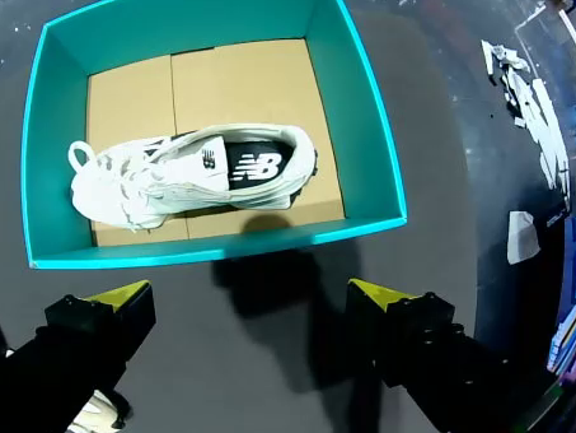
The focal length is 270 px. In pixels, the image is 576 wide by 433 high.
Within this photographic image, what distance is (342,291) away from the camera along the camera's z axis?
369mm

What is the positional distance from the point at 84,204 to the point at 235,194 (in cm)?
18.5

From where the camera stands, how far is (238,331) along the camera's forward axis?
34.2cm

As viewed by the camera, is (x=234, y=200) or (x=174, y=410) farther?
(x=174, y=410)

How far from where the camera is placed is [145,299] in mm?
93

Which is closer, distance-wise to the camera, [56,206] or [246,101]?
[56,206]

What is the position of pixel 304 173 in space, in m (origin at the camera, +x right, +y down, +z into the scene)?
(0.016, -0.039, 0.250)

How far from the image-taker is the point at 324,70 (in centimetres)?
32.7

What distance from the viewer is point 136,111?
12.33 inches

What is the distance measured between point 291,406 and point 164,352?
214 millimetres

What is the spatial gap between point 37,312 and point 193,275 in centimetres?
30.0

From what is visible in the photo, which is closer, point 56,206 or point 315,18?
point 56,206

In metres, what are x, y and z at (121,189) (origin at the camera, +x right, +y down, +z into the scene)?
(-0.171, -0.025, 0.239)

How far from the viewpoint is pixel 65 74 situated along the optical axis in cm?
23.0

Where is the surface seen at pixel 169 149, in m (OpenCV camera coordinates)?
(-0.115, -0.065, 0.241)

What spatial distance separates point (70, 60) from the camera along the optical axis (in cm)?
23.7

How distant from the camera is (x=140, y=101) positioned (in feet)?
1.030

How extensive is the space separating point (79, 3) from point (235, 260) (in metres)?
0.599

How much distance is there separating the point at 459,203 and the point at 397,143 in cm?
16.6

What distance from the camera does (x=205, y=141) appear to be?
0.800 feet

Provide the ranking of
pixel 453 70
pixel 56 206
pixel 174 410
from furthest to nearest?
pixel 453 70, pixel 174 410, pixel 56 206

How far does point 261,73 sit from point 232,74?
42 millimetres

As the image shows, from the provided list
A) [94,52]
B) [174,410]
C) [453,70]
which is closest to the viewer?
[94,52]
